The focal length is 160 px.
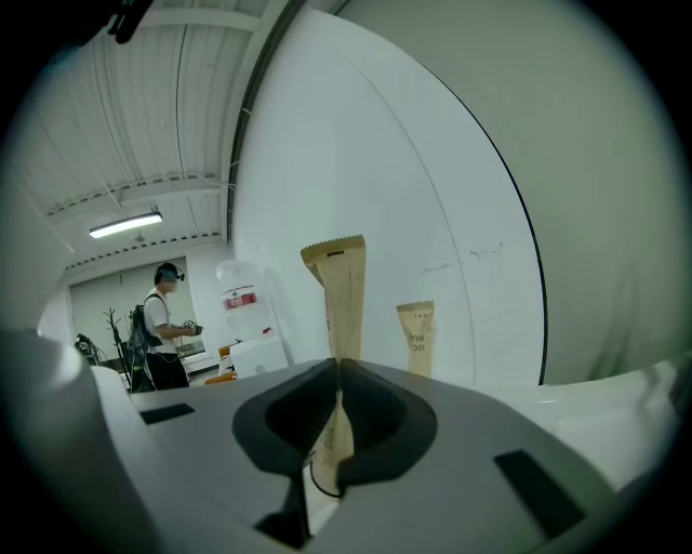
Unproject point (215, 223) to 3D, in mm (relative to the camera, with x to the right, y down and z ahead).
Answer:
(-2499, -1097, 2646)

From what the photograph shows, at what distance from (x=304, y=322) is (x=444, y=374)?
20.27 inches

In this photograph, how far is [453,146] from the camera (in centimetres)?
15.4

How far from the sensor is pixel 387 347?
311 mm

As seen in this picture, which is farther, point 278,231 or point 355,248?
point 278,231

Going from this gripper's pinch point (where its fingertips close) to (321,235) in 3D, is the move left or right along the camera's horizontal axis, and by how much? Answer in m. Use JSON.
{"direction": "left", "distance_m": 0.049}

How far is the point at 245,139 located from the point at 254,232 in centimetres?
100.9

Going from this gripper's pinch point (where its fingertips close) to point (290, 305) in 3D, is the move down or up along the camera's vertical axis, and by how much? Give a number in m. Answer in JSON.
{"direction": "down", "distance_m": 0.066}

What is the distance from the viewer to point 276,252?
28.83 inches

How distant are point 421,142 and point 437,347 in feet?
1.032

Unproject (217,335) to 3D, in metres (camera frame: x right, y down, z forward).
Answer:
(-2.518, 1.143, 2.727)

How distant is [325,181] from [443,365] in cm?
45.1

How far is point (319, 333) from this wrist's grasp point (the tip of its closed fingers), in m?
0.455

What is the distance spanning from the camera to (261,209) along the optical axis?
84.6 cm

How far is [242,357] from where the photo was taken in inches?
28.56

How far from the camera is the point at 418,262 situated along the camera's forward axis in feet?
0.766

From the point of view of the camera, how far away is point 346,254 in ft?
0.391

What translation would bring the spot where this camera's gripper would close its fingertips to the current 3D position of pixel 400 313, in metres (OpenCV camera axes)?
(0.084, -0.008, 0.102)

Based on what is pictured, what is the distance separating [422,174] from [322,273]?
210 mm

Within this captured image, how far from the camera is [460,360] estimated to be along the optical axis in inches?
7.91

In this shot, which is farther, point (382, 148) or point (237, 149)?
point (237, 149)

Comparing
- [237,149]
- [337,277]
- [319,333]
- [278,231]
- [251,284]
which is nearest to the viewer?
[337,277]

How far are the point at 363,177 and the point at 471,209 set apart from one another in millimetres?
196

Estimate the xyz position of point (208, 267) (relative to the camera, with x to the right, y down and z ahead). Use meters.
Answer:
(-2.818, -0.239, 2.849)

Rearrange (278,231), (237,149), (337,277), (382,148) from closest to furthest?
(337,277), (382,148), (278,231), (237,149)

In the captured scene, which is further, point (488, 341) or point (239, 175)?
point (239, 175)

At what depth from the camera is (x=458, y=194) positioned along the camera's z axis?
16.9 centimetres
